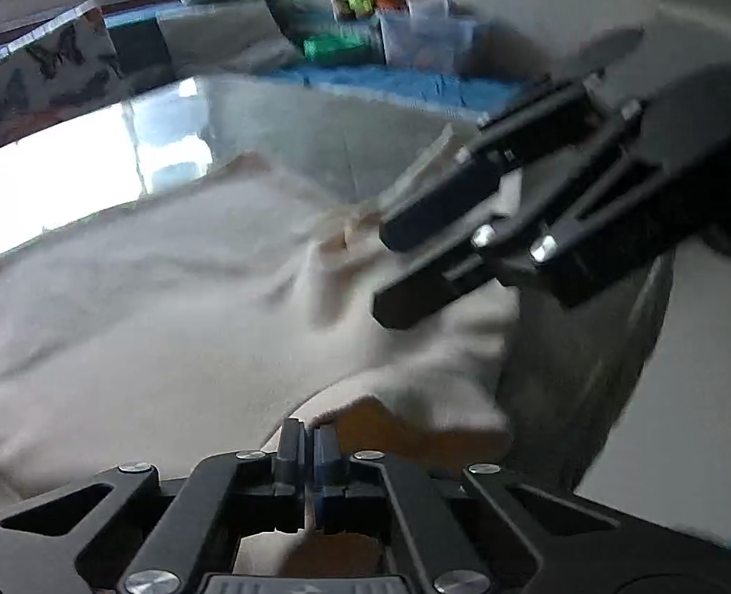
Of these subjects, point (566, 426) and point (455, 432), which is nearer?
point (455, 432)

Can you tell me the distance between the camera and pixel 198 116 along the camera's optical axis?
60.6 cm

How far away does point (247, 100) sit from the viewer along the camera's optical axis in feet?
2.155

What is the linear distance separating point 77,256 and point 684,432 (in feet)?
4.414

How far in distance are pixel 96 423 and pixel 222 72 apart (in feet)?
7.065

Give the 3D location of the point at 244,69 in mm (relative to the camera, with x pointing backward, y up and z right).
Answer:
(-2094, 981, -501)

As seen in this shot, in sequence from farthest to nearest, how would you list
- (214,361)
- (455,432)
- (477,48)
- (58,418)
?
(477,48) > (214,361) > (58,418) > (455,432)

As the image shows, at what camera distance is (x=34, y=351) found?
24.8 cm

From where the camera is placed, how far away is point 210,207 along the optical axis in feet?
1.258

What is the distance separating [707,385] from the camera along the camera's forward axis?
1.252 meters

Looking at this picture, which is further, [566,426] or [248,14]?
[248,14]

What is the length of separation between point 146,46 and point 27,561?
7.721 feet

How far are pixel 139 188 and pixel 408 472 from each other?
407mm

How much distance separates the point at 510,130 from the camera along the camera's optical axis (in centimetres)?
20.2

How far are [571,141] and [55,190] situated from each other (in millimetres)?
449

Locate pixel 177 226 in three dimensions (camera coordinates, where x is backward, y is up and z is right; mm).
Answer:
(-359, 50, -133)

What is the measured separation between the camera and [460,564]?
65 mm

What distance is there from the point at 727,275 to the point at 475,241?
2058mm

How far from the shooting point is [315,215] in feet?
1.206

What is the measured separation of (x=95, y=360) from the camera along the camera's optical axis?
24.4cm

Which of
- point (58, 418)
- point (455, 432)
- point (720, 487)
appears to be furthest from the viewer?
point (720, 487)

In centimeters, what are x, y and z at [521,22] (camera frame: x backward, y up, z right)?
(-196.9, 115.1, 68.7)

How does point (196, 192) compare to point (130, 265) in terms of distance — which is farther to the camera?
point (196, 192)
